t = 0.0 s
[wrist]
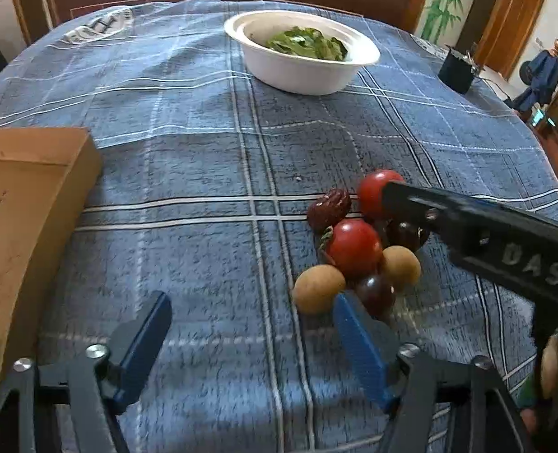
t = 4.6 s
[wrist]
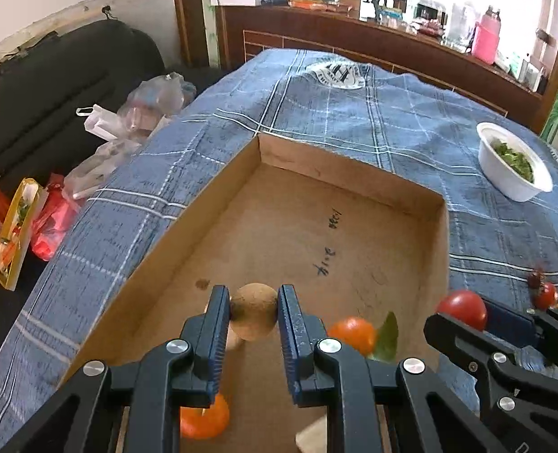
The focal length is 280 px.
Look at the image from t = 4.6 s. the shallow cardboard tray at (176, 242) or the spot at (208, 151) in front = The shallow cardboard tray at (176, 242)
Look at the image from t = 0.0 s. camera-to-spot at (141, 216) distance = 15.8 centimeters
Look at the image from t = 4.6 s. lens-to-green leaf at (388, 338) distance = 18.4 centimeters
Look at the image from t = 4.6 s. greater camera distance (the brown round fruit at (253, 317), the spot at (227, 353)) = The spot at (227, 353)
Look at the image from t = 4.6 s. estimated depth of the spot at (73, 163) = 70.4 centimeters
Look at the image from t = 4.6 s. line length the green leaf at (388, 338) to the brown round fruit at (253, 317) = 12.2 centimeters
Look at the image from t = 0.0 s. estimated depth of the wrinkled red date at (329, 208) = 16.1 centimeters
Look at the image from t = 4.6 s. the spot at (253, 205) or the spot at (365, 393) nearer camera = The spot at (365, 393)
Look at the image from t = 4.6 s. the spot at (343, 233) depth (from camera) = 24.6 centimeters
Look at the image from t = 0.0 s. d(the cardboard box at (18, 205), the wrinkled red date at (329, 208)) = 22.6 centimeters
